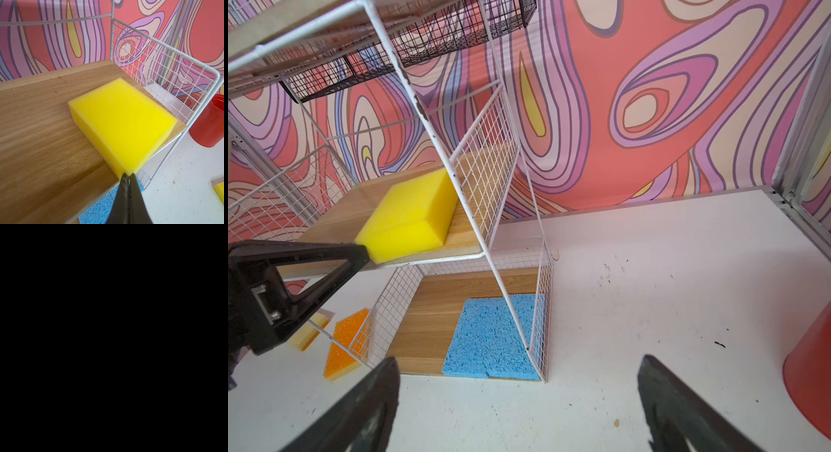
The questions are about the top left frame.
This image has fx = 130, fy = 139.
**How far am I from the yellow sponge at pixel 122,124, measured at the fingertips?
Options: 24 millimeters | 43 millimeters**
43 millimeters

